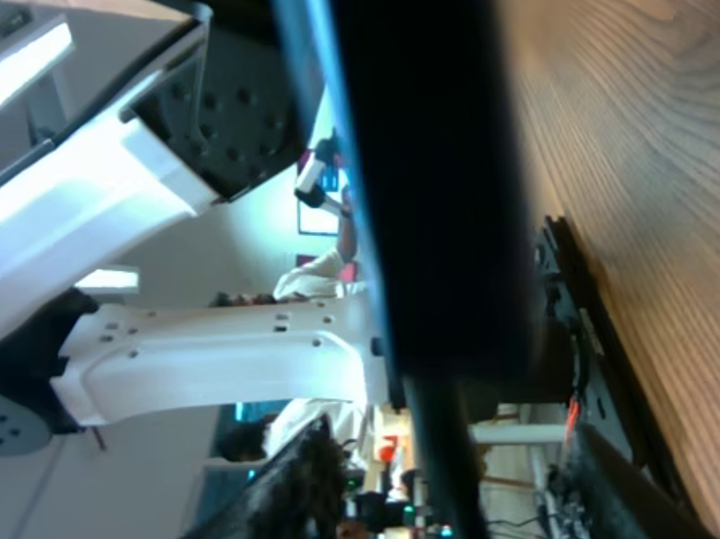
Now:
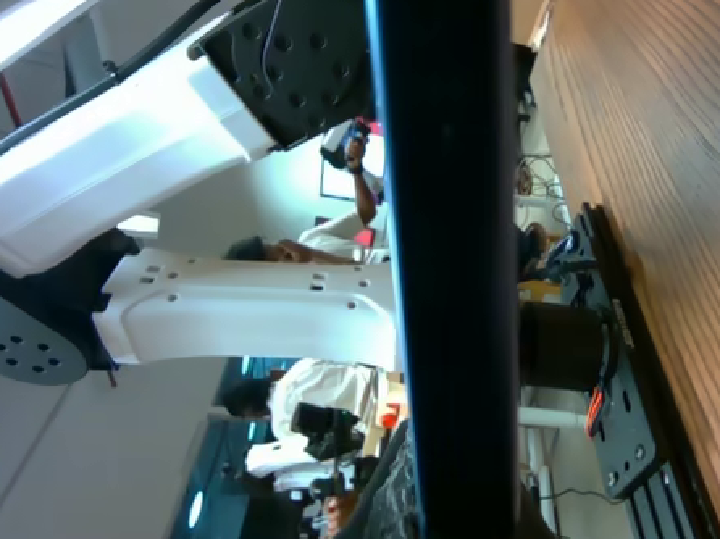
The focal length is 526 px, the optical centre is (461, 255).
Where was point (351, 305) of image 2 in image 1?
[316, 343]
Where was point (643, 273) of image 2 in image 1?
[607, 280]
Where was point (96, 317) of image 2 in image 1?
[54, 381]
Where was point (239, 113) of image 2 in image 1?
[178, 171]
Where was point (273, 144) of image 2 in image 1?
[216, 197]
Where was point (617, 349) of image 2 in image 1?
[587, 358]
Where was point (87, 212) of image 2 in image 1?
[33, 281]
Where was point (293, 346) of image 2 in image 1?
[262, 389]
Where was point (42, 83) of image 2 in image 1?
[8, 148]
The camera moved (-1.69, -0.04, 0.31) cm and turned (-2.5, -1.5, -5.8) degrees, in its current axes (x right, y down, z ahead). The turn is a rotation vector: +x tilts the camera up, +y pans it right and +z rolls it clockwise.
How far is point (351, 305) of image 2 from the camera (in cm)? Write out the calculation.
In image 1: (316, 343)
Lens distortion: small
With the camera's turn undone = (316, 343) rotated by (2.5, 1.5, 5.8) degrees = (325, 305)
Parallax in x = 325 - 351 = -26 px
Pixels from centre = 325 - 461 = -136 px
Depth = (focal length × move right - pixels from centre × move ahead) / parallax = (526 × (-1.69) - (-136) × 0.31) / (-26) = (-888.94 - (-42.16)) / (-26) = -846.78 / (-26) = 32.6 cm
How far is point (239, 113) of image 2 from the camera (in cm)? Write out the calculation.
In image 1: (178, 171)
Lens distortion: small
With the camera's turn undone = (178, 171) rotated by (2.5, 1.5, 5.8) degrees = (204, 121)
Parallax in x = 204 - 239 = -35 px
Pixels from centre = 204 - 461 = -257 px
Depth = (focal length × move right - pixels from centre × move ahead) / parallax = (526 × (-1.69) - (-257) × 0.31) / (-35) = (-888.94 - (-79.67)) / (-35) = -809.27 / (-35) = 23.1 cm
